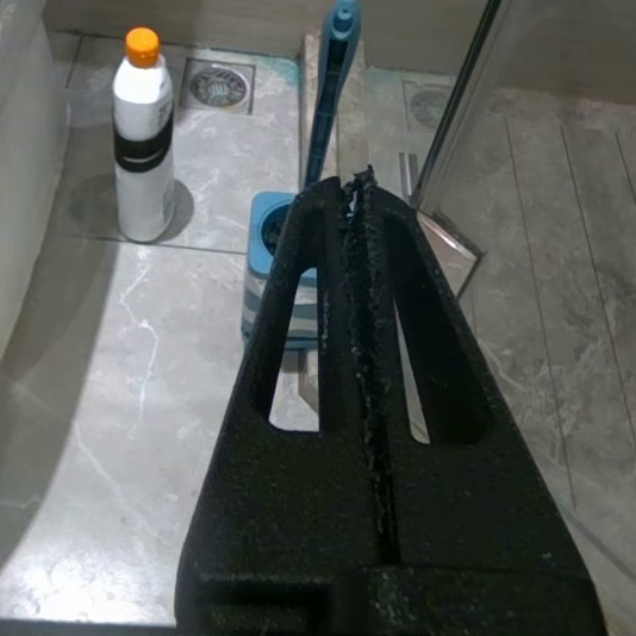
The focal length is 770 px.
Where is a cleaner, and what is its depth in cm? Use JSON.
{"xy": [139, 88], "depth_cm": 74.9}
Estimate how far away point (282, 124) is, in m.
1.052
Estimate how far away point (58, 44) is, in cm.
107.8
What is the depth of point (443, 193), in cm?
54.1
